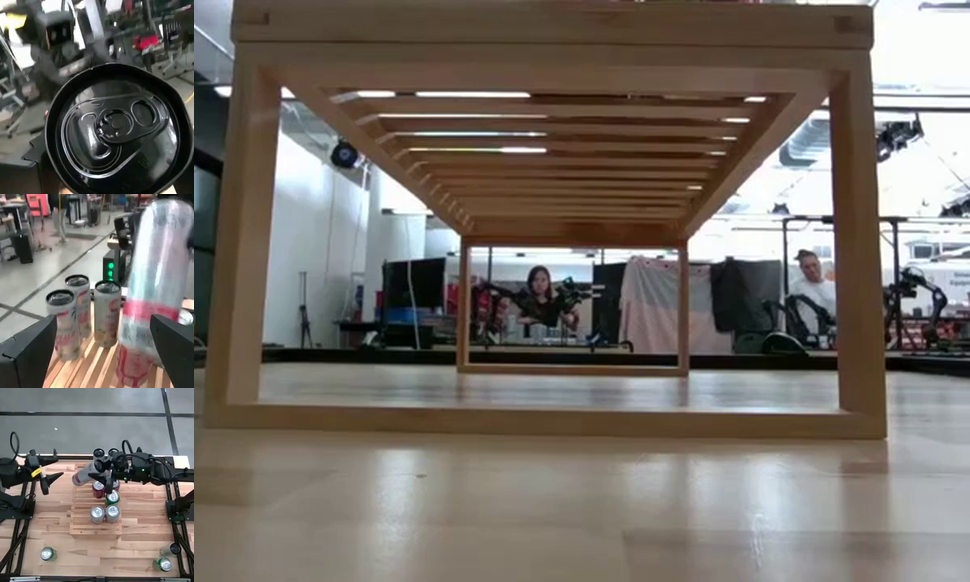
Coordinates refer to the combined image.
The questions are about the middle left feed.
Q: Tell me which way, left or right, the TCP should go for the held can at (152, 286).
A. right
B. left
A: A.
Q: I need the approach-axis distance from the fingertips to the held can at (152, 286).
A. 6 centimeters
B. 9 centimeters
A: A.
